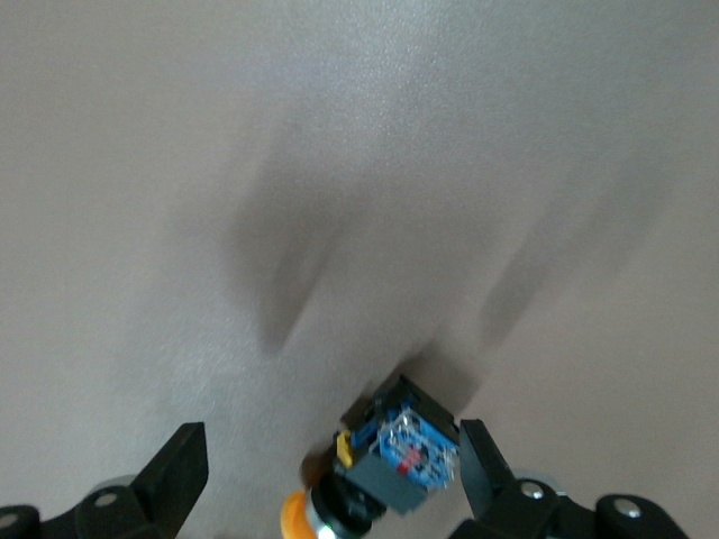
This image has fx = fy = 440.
### The gripper needs to line up with the yellow-orange cap @ (293, 519); what side-to-side move does that take? Give it in centimetres. Roughly is fine.
left: 2 cm

### For this image, determine the depth of the yellow-orange cap @ (293, 519). Give it in centimetres. Roughly is fine.
18 cm

